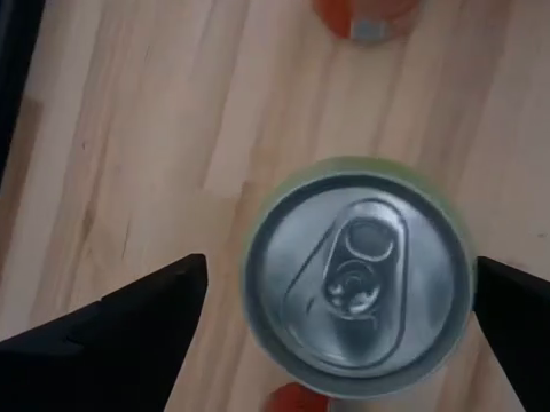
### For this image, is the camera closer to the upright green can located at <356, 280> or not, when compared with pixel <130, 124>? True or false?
True

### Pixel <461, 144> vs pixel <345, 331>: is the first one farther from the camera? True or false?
True

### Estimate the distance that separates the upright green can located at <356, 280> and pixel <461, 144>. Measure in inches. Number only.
5.6

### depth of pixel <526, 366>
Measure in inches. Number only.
3.1

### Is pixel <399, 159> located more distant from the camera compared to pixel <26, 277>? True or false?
False

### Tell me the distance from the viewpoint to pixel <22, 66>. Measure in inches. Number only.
9.5

